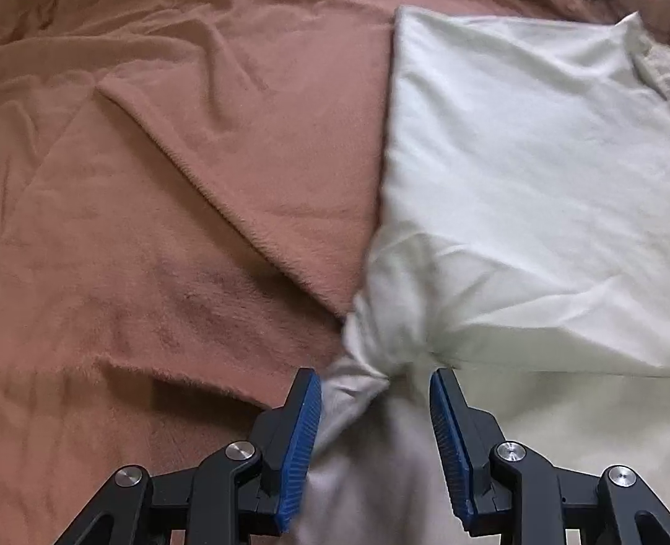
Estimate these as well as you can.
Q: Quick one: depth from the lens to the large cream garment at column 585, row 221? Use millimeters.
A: approx. 178 mm
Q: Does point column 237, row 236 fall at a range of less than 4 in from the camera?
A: no
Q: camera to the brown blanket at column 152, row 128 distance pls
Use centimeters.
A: approx. 20.8 cm
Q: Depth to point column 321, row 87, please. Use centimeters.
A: approx. 22.9 cm
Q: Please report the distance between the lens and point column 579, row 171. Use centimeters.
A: approx. 19.5 cm
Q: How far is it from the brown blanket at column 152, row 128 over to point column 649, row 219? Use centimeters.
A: approx. 32.1 cm
